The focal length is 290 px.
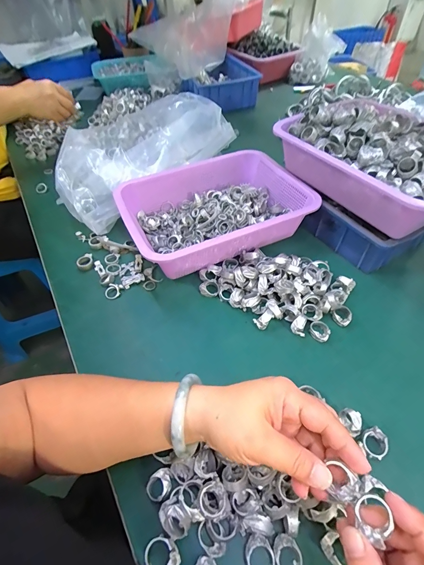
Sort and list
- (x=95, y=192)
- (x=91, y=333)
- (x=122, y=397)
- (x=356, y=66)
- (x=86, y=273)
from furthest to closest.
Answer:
(x=356, y=66), (x=95, y=192), (x=86, y=273), (x=91, y=333), (x=122, y=397)

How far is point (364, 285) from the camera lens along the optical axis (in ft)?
1.48

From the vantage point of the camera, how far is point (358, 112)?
0.44 m

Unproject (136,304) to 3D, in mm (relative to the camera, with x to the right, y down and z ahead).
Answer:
(-114, 34, 439)

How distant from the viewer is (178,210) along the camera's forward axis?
1.806 feet

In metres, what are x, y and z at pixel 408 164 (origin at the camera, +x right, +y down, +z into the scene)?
(0.267, -0.161, 0.396)

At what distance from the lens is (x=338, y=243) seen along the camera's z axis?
488 mm

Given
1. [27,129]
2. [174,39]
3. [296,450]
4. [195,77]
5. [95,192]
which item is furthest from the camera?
[195,77]

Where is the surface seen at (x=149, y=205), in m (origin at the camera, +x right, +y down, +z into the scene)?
(-0.118, -0.144, 0.545)

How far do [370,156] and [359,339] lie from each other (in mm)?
250

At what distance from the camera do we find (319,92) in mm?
791

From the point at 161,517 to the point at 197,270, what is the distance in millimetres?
310

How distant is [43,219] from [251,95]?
2.382 feet

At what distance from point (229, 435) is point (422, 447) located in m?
0.24

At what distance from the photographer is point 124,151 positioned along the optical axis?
0.57 metres

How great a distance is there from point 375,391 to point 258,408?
214mm

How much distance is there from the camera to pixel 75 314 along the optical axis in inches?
16.79

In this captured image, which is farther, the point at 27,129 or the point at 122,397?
the point at 27,129

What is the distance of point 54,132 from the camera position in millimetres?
781

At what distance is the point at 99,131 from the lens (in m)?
0.59

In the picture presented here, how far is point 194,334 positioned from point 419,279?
36.4 centimetres

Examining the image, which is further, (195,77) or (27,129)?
(195,77)

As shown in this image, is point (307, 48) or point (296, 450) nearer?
point (296, 450)
